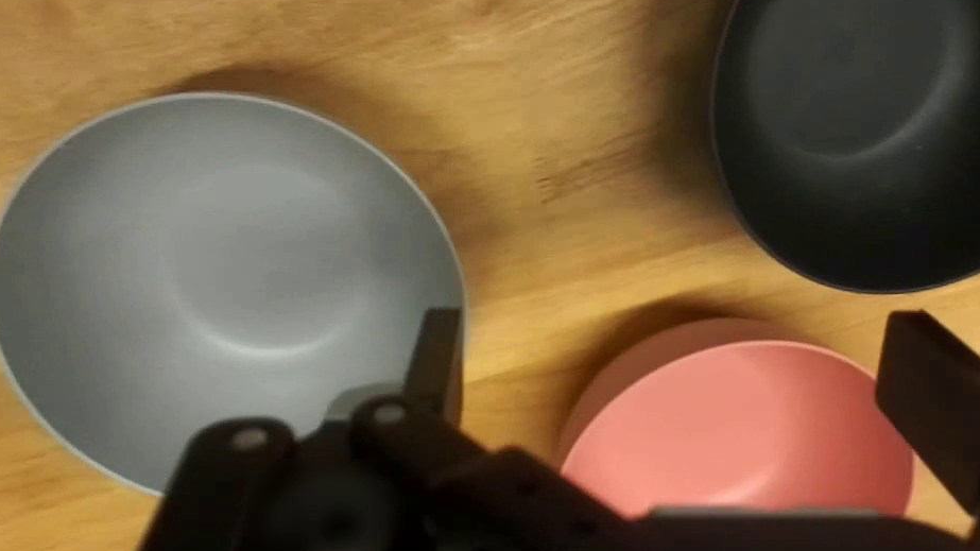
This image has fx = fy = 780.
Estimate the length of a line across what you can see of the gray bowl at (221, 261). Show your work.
Real size ≈ 16.6 cm
Edge pixels: (0, 353), (419, 191)
Size in pixels = sqrt((419 - 0)^2 + (353 - 191)^2) = 449 px
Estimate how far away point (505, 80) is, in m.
0.33
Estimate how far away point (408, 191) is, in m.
0.30
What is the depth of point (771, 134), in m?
0.35
